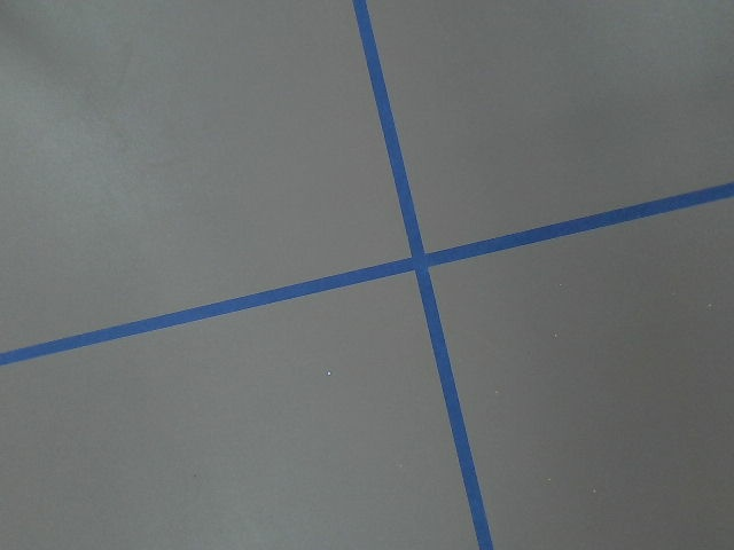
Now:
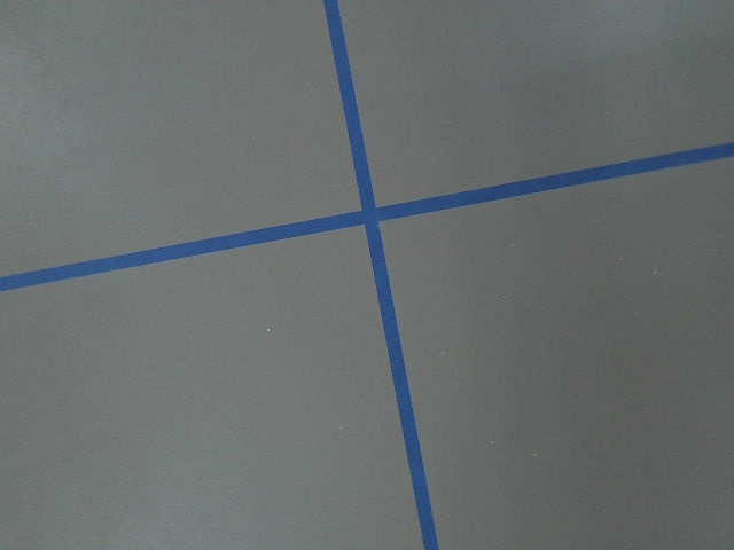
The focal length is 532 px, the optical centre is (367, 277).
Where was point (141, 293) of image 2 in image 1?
[212, 343]
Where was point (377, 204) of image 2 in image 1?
[426, 250]
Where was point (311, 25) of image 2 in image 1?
[356, 87]
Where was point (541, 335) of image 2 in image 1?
[595, 371]
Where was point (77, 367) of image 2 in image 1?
[158, 412]
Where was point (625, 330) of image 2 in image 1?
[681, 364]
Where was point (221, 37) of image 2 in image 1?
[275, 104]
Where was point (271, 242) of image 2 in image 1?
[327, 291]
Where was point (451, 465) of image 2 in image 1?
[510, 502]
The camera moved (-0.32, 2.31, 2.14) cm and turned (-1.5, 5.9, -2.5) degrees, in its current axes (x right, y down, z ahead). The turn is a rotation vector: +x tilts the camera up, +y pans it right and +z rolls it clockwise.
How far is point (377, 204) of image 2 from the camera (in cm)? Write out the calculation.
Match in image 1: (426, 250)
Lens distortion: small
Without the rotation = (426, 250) rotated by (1.5, -5.9, 2.5) degrees = (372, 238)
Shift in y = 238 - 204 = 34 px
Pixels from centre = 238 - 277 = -39 px
Depth = (focal length * move down - pixels from centre * move ahead) / shift = (532 * 2.31 - (-39) * 2.14) / 34 = (1228.92 - (-83.46)) / 34 = 1312.38 / 34 = 38.6 cm
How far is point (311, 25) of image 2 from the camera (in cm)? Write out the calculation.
Match in image 1: (356, 87)
Lens distortion: small
Without the rotation = (356, 87) rotated by (1.5, -5.9, 2.5) degrees = (309, 68)
Shift in y = 68 - 25 = 43 px
Pixels from centre = 68 - 277 = -209 px
Depth = (focal length * move down - pixels from centre * move ahead) / shift = (532 * 2.31 - (-209) * 2.14) / 43 = (1228.92 - (-447.26)) / 43 = 1676.18 / 43 = 39.0 cm
